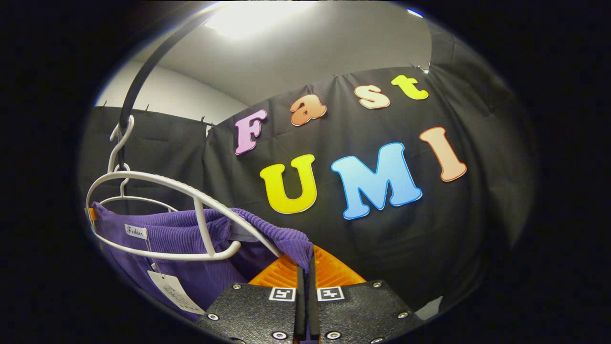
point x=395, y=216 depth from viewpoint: 51.9 cm
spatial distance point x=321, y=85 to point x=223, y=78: 175.9 cm
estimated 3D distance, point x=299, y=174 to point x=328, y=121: 35.5 cm
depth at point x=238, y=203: 82.7 cm
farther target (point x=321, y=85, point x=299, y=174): Point x=321, y=85
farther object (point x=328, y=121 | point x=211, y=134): Point x=211, y=134
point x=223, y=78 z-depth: 156.4 cm
